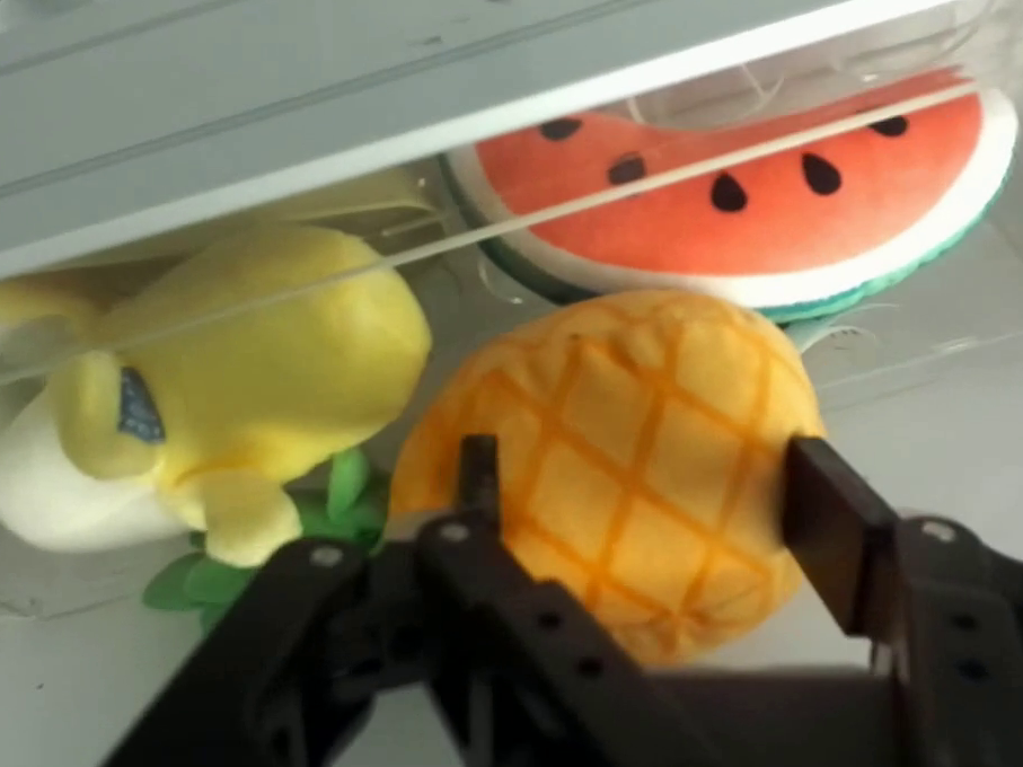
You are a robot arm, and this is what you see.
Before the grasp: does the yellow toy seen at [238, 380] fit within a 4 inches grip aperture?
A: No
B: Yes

B

